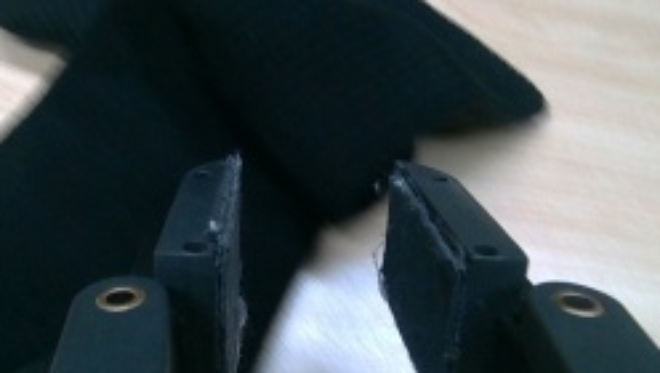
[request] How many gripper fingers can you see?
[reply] There are two gripper fingers in view.
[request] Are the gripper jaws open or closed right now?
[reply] The jaws are open, with a clear gap between them.
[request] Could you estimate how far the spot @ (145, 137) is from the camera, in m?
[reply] 0.154 m
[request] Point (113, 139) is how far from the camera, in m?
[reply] 0.151 m
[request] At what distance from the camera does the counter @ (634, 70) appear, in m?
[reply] 0.204 m
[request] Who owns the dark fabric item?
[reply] I can't tell who owns it from the photo.
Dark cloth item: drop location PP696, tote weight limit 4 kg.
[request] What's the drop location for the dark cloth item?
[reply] The drop location is PP696.
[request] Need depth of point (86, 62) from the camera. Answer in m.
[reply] 0.159 m
